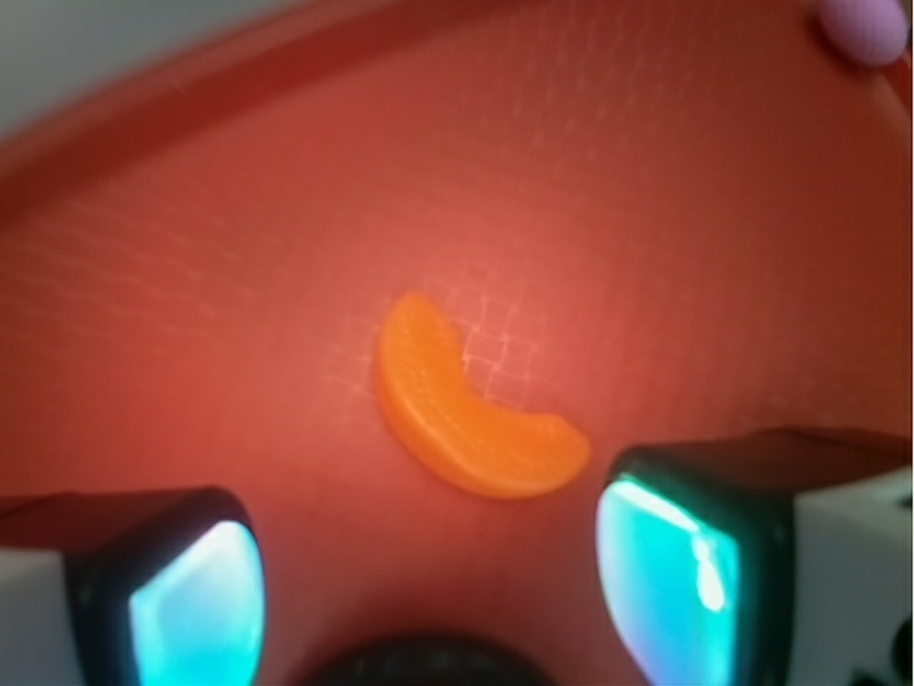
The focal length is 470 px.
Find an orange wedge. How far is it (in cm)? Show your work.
Pixel: (464, 408)
Opposite edges: (377, 340), (552, 492)
Span in pixels = sqrt((552 - 377)^2 + (492 - 340)^2) = 232 px
Real span ≈ 5.3 cm
Distance from the camera = focal length * real span / span in pixels = 470 * 5.3 / 232 = 10.7 cm
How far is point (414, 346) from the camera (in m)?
0.111
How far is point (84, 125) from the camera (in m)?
0.119
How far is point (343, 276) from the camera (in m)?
0.127
